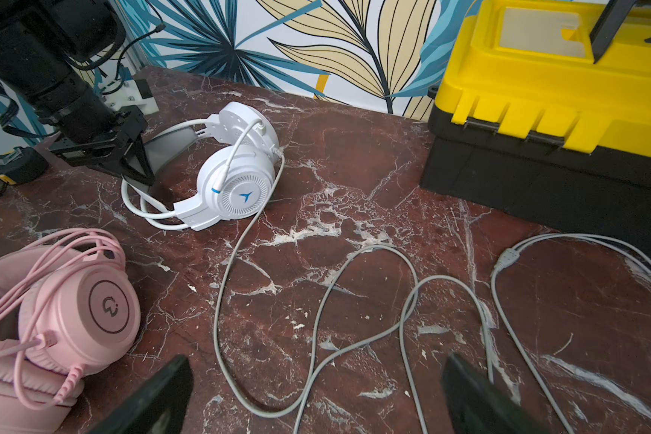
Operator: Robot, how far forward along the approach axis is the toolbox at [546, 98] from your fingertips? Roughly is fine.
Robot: 18 centimeters
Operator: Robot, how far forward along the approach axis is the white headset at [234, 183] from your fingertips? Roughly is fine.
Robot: 23 centimeters
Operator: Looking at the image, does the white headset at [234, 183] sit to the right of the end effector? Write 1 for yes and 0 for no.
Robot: 0
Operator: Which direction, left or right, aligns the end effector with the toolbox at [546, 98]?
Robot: right
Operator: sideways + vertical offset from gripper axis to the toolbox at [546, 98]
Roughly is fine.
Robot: right by 21 centimeters / up by 8 centimeters
